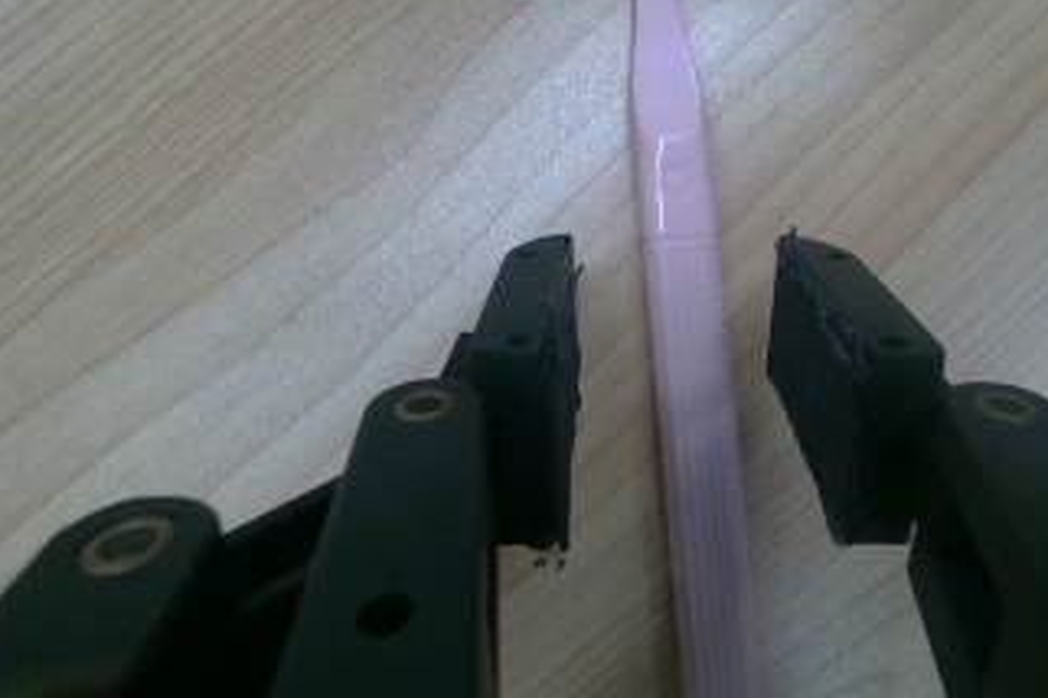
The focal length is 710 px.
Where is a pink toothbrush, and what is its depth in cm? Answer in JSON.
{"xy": [677, 340], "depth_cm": 12.3}
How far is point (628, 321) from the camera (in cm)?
12.3
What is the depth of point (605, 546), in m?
0.12
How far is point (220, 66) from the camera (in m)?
0.12
